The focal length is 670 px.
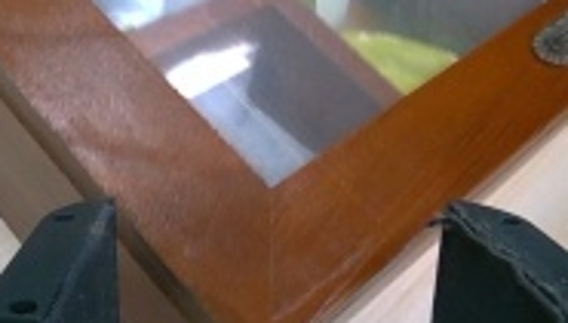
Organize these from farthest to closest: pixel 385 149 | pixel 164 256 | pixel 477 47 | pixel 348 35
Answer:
pixel 348 35 → pixel 477 47 → pixel 385 149 → pixel 164 256

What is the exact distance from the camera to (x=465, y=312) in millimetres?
91

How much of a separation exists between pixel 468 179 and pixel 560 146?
4.78 inches

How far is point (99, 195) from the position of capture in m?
0.105

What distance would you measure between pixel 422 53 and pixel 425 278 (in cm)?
5.9

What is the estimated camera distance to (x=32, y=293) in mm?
70

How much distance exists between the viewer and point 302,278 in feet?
0.339

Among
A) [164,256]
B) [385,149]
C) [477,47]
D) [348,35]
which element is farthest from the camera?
[348,35]

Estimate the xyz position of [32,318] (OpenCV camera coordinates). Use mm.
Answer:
(-26, 16, 66)

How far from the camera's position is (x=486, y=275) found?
86 millimetres

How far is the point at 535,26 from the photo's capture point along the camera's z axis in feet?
0.508

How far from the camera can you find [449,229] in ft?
0.309

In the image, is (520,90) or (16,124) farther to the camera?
(520,90)

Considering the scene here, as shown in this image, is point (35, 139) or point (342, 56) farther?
point (342, 56)

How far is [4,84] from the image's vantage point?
114 mm

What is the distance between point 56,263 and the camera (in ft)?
0.251

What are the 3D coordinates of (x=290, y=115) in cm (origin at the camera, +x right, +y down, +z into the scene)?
(0.1, -0.9, 13.6)

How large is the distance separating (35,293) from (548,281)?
0.058 m

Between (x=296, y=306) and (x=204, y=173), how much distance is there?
0.086ft

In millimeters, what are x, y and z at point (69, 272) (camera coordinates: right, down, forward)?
(-25, 13, 75)

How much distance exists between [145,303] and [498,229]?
0.192 ft

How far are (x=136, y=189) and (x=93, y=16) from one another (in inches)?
1.46

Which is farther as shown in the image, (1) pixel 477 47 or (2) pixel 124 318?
(1) pixel 477 47
